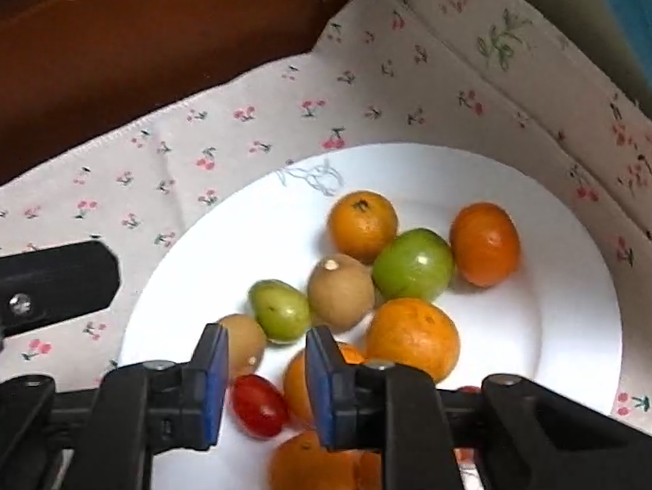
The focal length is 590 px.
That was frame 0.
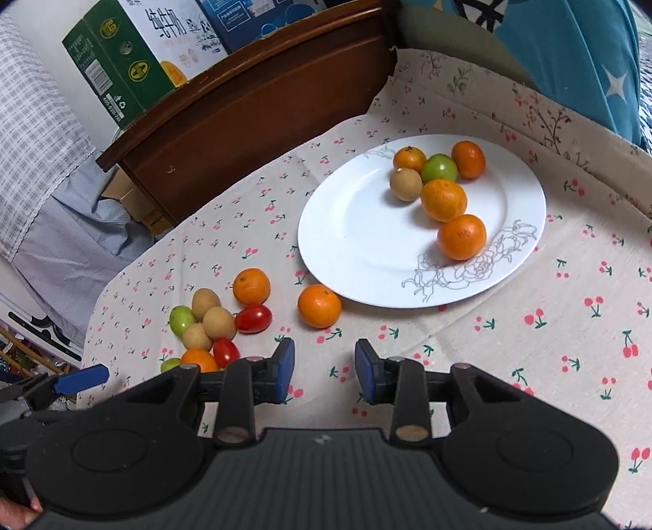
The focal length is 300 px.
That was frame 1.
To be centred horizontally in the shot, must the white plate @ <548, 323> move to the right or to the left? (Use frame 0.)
Left
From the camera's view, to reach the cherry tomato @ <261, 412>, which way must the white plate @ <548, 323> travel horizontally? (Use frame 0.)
Left
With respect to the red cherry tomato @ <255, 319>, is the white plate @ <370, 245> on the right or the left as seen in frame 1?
Right
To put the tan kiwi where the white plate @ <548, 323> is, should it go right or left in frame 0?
Right
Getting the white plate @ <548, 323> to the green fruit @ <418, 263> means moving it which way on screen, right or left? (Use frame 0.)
Left
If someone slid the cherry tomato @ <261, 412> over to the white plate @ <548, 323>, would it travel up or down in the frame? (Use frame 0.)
Up
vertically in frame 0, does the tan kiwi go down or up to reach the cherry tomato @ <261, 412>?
Down
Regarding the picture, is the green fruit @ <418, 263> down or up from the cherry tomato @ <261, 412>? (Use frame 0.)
Up
